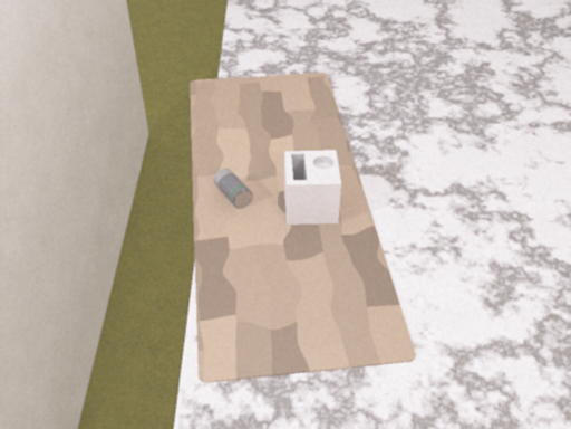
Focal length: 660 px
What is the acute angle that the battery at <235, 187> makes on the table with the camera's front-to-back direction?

About 33°.

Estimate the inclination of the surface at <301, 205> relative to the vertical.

About 0°.

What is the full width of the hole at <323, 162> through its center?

About 1.2 inches.

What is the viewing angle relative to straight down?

About 47°.

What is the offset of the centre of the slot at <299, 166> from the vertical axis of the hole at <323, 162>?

About 1.4 inches.

